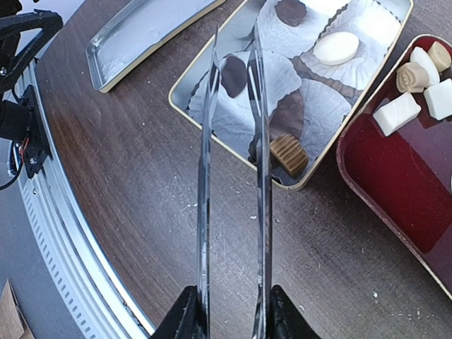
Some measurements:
forward gap from the gripper tips along the tool axis to the chocolate at (x=291, y=10)	6.2 inches
the red tray at (x=399, y=172) left/right of gripper	Right
the chocolate at (x=291, y=10) horizontal side vs hand	Right
axial distance tip to the red tray at (x=399, y=172)	3.0 inches
Up or down in image to aim the jaws at the chocolate at (x=291, y=10)	Up
